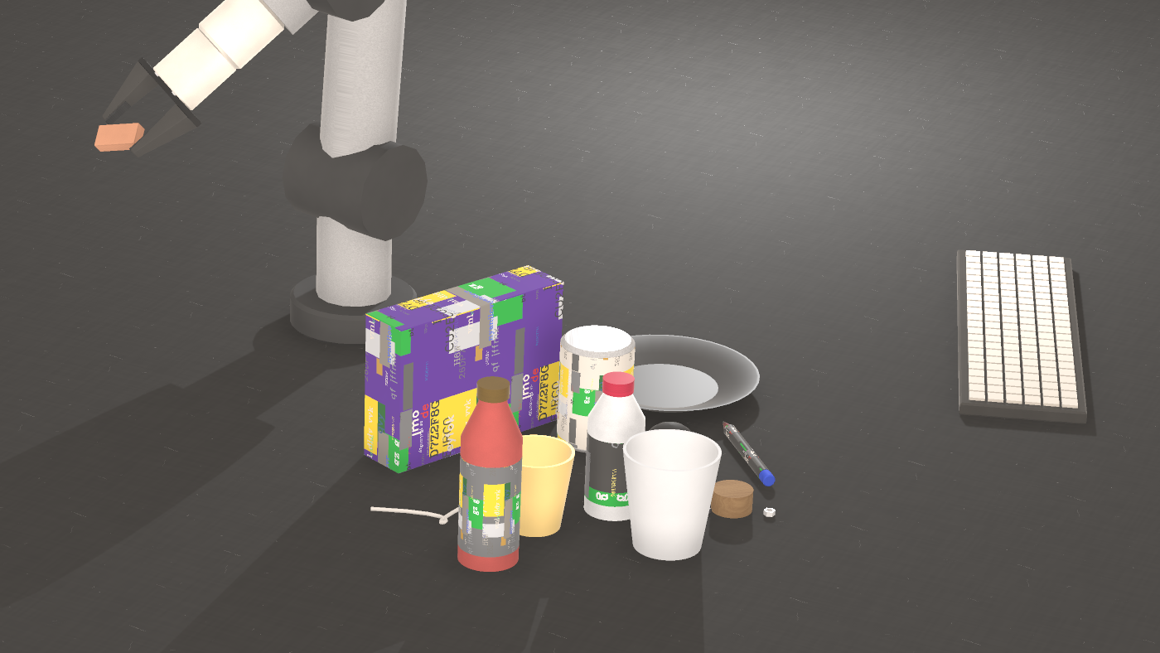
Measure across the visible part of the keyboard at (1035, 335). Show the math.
Physical size: about 13.3 cm
Opposite edges: (958, 337), (1078, 335)
Size in the image = sqrt((1078 - 958)^2 + (337 - 335)^2) = 120 px
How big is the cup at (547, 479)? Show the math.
Physical size: about 9.6 cm
Opposite edges: (545, 535), (549, 436)
Size in the image = sqrt((549 - 545)^2 + (535 - 436)^2) = 99 px
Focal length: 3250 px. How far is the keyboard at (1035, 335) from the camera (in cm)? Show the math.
Depth = focal length * physical size / size in the image = 3250 * 13.3 / 120 = 360.2 cm
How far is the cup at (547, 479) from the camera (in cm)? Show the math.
Depth = focal length * physical size / size in the image = 3250 * 9.6 / 99 = 315.2 cm
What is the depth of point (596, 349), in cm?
318.0
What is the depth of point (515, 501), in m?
2.96
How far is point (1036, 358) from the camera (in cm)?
343.7
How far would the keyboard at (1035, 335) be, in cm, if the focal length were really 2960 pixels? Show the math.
Depth = focal length * physical size / size in the image = 2960 * 13.3 / 120 = 328.1 cm
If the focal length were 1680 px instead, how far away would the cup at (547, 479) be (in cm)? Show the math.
Depth = focal length * physical size / size in the image = 1680 * 9.6 / 99 = 162.9 cm
